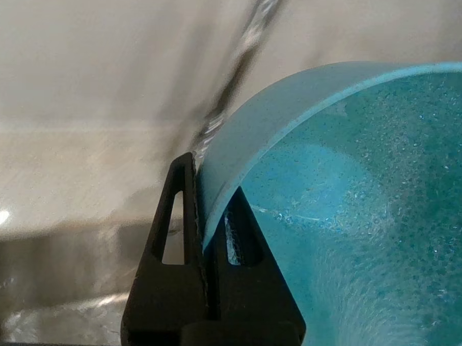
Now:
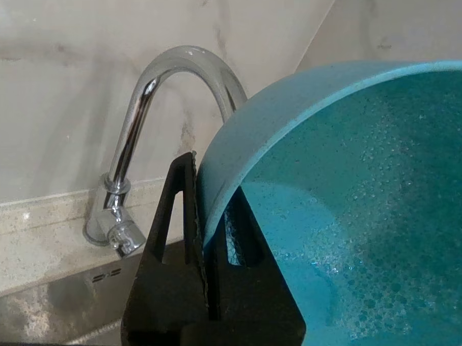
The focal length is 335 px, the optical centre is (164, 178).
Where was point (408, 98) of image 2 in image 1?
moved
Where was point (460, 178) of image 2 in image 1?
moved
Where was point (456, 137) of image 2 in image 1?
moved
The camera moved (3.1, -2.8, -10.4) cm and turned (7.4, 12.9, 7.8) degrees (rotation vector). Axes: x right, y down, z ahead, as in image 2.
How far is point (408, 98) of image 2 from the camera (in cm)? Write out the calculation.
In image 1: it moved, so can't triangulate
Depth ≈ 12.5 cm
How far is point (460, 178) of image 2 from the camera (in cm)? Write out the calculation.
In image 1: it moved, so can't triangulate
Depth ≈ 13.7 cm
